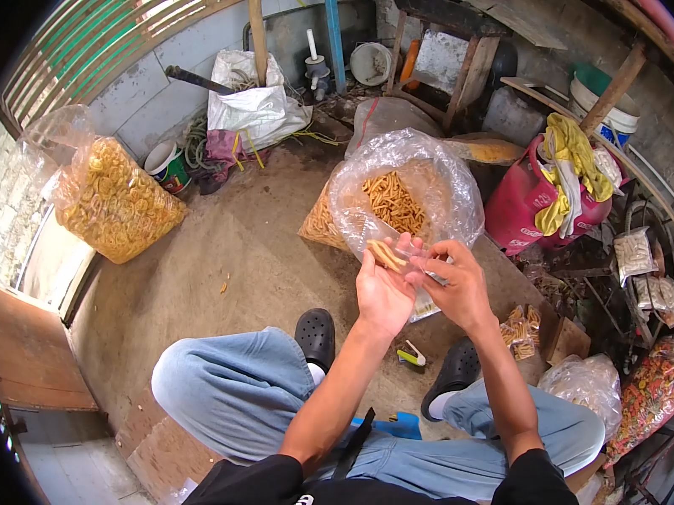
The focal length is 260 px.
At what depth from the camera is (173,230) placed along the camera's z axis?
92.8 cm

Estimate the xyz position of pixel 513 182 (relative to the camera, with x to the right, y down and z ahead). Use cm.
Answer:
(47.4, -19.7, 56.5)

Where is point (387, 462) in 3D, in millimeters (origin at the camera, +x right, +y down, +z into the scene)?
(80, 371, 339)

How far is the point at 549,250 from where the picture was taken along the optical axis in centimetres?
77.7

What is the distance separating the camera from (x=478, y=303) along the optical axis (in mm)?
293

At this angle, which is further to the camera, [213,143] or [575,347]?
[213,143]

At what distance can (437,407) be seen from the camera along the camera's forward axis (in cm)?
55.6

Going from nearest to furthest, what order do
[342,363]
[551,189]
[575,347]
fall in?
[342,363] < [551,189] < [575,347]

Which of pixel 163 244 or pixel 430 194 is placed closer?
pixel 430 194

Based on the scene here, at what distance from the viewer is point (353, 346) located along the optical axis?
32.7cm

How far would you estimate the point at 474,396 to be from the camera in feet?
1.578

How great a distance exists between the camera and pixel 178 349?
287mm

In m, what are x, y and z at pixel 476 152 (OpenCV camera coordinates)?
(0.400, -0.298, 0.637)

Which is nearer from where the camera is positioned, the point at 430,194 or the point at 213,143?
the point at 430,194

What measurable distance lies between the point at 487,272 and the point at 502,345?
1.796ft

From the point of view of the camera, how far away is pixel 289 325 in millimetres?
760

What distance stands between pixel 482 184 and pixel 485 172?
5.2 centimetres

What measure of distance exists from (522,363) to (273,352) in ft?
2.546

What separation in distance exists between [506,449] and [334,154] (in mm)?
1061

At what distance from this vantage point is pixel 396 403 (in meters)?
0.651

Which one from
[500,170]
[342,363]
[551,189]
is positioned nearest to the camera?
[342,363]

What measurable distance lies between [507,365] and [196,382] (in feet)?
1.400

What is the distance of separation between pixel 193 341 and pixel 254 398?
4.87 inches
